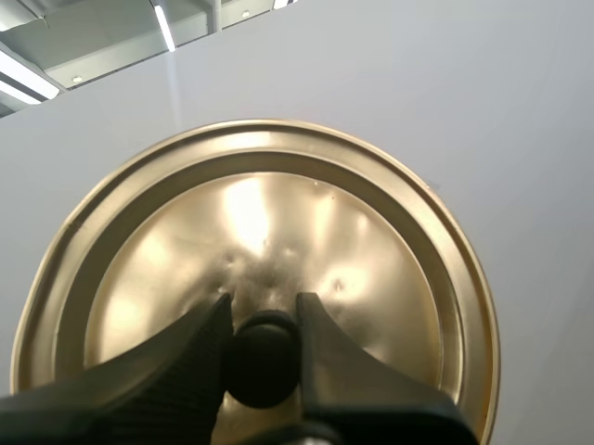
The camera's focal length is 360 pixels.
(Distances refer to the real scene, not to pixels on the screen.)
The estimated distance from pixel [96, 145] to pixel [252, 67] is 15.1 centimetres.
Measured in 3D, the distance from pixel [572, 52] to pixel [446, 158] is 16.9 centimetres.
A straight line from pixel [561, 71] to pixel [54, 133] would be 46.2 centimetres long.
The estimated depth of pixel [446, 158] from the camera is 31.8 centimetres.
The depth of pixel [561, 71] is 33.8 centimetres.
